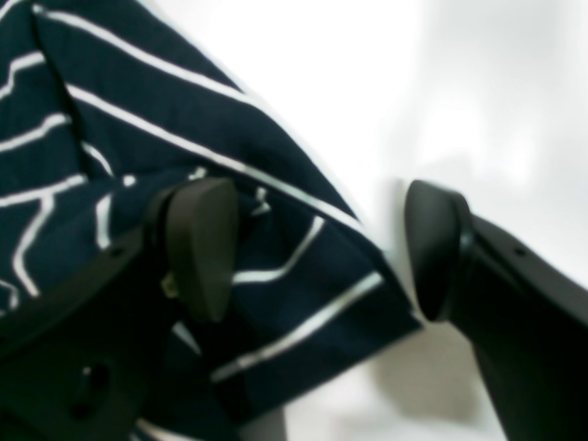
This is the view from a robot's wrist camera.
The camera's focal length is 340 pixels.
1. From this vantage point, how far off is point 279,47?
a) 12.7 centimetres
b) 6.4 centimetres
a
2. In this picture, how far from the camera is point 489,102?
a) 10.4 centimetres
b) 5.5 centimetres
a
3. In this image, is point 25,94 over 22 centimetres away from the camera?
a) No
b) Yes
a
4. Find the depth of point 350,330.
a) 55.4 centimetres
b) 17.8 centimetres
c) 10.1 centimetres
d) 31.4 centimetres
c
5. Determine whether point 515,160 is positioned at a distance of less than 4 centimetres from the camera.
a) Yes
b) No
b
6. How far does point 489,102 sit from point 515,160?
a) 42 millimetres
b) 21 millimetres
b
